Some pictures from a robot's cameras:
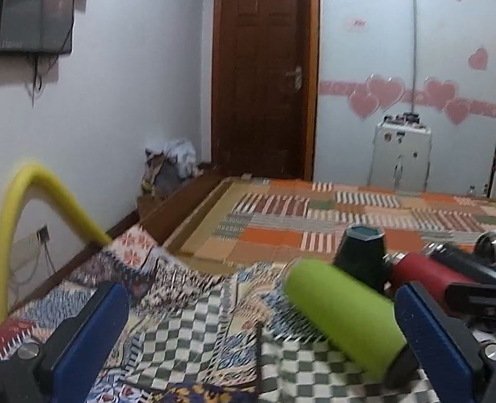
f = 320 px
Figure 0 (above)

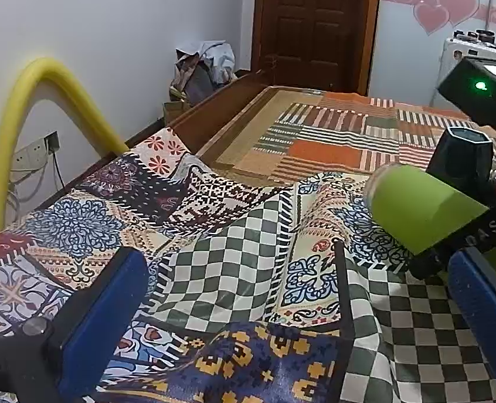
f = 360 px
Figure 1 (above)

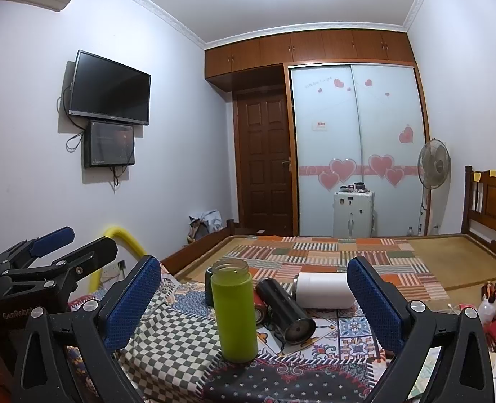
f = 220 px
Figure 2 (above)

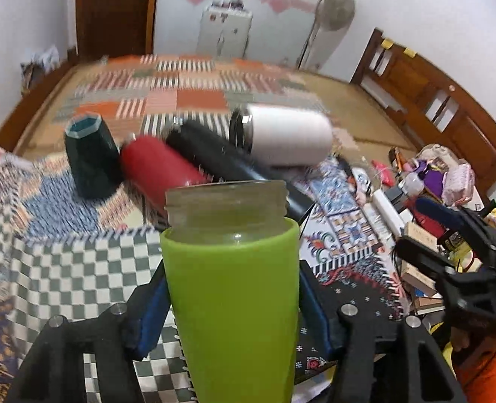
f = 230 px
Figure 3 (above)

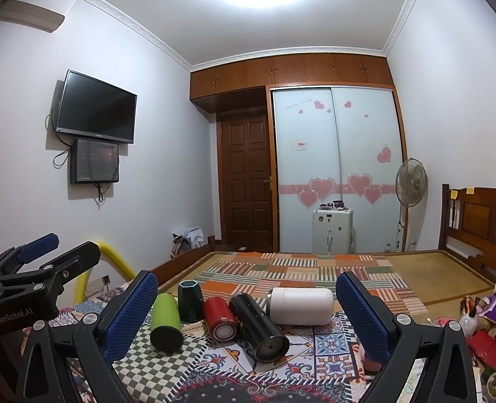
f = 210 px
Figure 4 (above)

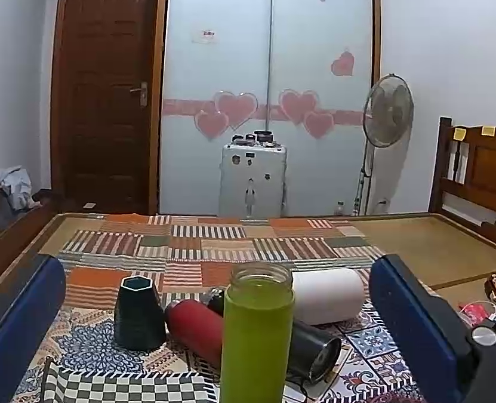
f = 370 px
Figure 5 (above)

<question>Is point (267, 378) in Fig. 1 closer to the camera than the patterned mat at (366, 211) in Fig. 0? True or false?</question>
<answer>True</answer>
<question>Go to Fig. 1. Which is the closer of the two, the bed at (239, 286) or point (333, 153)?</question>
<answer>The bed at (239, 286)</answer>
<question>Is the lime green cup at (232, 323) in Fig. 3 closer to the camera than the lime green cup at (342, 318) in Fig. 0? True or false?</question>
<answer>True</answer>
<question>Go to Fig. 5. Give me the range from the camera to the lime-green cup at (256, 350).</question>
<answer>29.4 cm</answer>
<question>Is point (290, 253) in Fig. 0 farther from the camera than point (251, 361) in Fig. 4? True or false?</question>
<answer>True</answer>
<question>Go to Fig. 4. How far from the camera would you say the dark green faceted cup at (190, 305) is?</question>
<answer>43.9 cm</answer>
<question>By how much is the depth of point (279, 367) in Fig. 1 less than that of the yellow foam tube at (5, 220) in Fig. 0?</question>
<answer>68.5 cm</answer>
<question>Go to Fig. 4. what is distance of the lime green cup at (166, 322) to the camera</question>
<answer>32.6 cm</answer>
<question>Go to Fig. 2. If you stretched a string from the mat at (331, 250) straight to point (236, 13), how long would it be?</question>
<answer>234.6 cm</answer>
